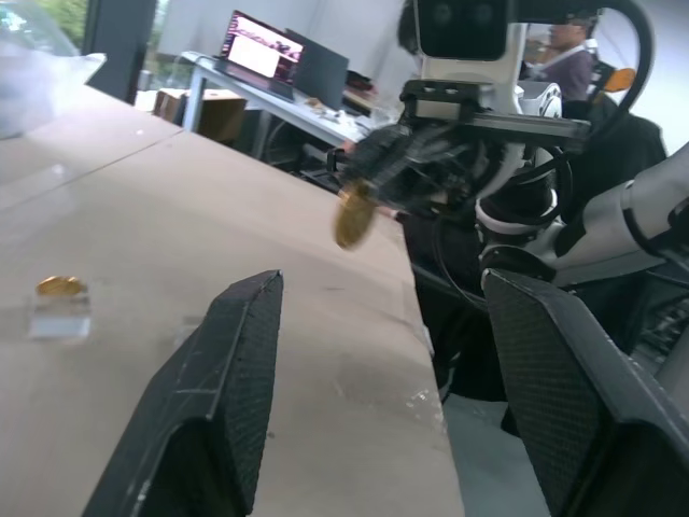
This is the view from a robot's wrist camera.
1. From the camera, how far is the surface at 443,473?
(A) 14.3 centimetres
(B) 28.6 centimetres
B
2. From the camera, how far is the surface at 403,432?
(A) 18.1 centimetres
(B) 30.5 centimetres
B
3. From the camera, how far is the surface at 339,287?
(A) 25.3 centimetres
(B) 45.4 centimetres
B
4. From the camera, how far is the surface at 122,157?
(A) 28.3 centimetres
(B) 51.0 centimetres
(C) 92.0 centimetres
B
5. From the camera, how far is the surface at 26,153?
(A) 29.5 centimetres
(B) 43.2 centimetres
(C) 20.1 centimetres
B
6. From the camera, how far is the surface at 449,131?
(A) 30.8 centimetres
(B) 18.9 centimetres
B
